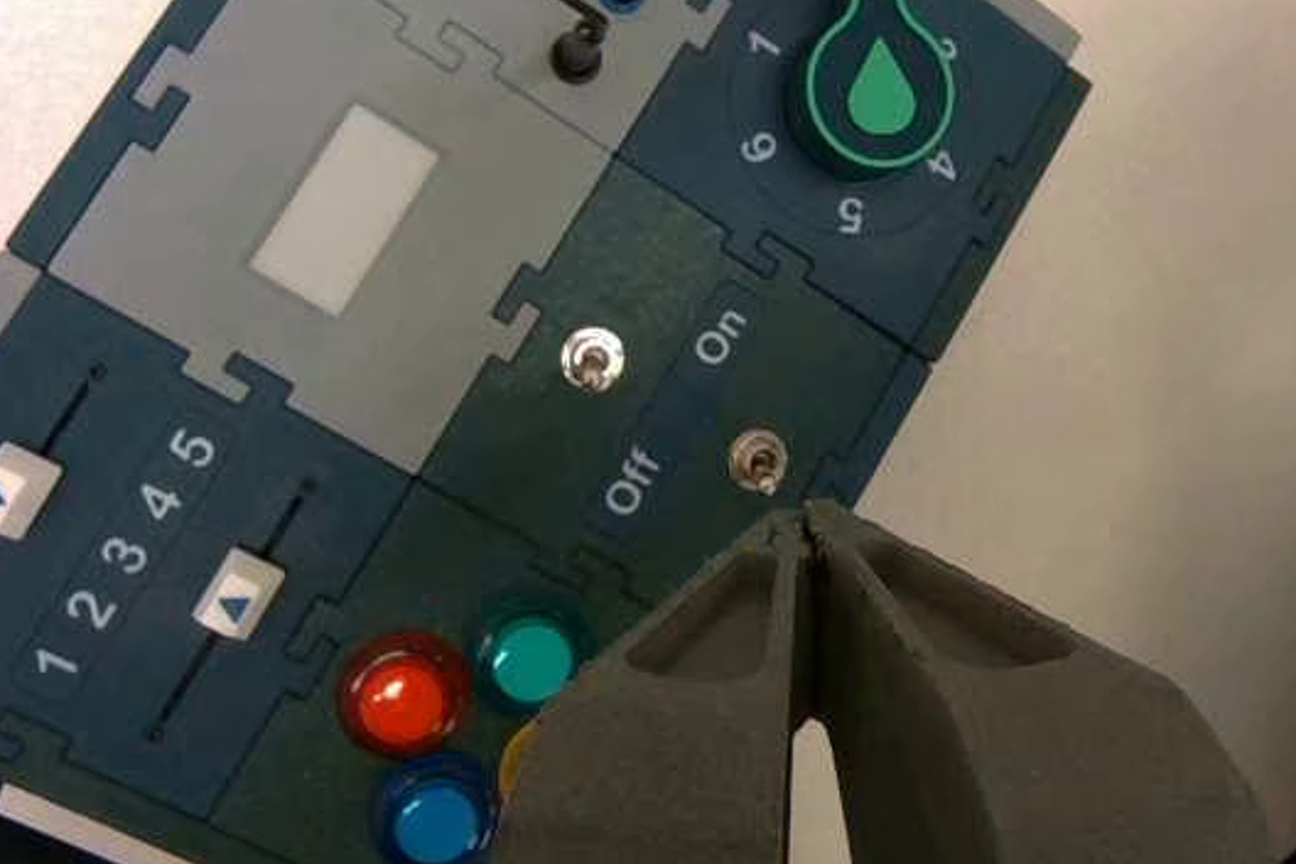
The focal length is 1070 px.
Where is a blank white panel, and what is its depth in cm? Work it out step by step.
Position in the image: (344, 209)
Endpoints: (293, 290), (399, 127)
Size in the image = sqrt((399 - 293)^2 + (290 - 127)^2) = 194 px
True size: about 4.8 cm
Depth = focal length * true size / size in the image = 1070 * 4.8 / 194 = 26.5 cm
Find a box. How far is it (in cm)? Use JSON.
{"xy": [435, 89], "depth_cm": 27.0}
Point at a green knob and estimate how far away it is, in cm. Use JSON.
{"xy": [877, 84], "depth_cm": 27.7}
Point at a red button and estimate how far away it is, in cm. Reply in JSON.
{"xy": [406, 698], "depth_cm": 26.2}
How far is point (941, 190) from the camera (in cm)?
30.4
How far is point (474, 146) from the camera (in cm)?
27.3
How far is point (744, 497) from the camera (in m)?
0.29
